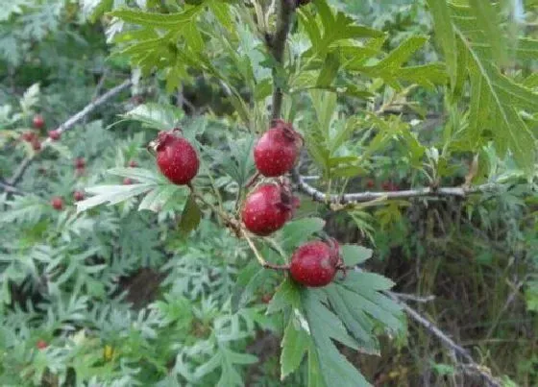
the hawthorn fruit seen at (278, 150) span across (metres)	0.012
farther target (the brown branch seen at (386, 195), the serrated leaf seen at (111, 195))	brown branch
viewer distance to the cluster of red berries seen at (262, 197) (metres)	0.289
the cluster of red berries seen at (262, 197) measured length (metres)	0.062
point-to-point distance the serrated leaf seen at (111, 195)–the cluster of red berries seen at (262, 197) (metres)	0.053
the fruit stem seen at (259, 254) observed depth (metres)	0.303
